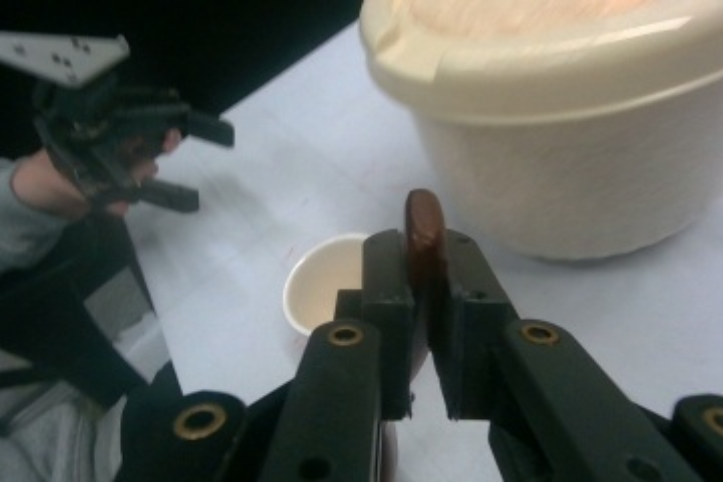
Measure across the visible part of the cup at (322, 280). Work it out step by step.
Actual size ≈ 6.1 cm
Edge pixels: (288, 320), (364, 233)
Apparent size = √((364 − 288)² + (320 − 233)²) = 116 px
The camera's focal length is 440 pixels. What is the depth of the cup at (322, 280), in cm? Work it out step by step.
Distance from the camera = focal length × actual size / apparent size = 440 × 6.1 / 116 = 23.1 cm
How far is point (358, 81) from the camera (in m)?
0.488
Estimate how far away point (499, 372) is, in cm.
7.6
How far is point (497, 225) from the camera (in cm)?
24.3
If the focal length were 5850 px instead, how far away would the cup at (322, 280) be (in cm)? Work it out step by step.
Distance from the camera = focal length × actual size / apparent size = 5850 × 6.1 / 116 = 307.6 cm
